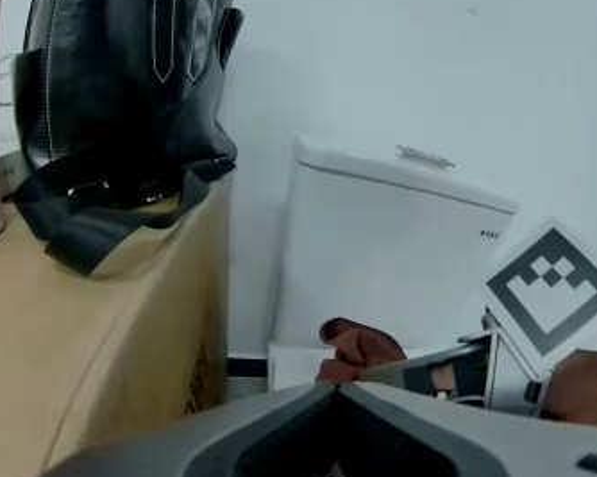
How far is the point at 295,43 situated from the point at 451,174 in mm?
334

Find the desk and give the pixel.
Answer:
(34, 356)

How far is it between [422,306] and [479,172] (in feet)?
1.186

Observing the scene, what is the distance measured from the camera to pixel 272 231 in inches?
22.19

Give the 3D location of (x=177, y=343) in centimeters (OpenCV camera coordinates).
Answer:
(-11.5, 9.6, 23.5)

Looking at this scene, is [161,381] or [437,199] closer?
[161,381]

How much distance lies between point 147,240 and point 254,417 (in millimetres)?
159

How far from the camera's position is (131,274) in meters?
0.159

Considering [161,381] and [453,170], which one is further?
[453,170]

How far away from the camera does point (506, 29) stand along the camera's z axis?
15.33 inches

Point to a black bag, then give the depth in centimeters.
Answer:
(124,52), 20.6 centimeters

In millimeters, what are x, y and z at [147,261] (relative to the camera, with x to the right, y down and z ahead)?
(-101, 14, 172)

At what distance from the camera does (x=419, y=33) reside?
0.402 metres

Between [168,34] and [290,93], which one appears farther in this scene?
[290,93]

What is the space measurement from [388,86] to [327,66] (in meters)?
0.116

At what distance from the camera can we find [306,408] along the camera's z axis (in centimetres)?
8.3

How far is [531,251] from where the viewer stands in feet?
0.375

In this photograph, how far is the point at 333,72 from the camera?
0.433 meters

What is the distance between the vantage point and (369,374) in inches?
7.26
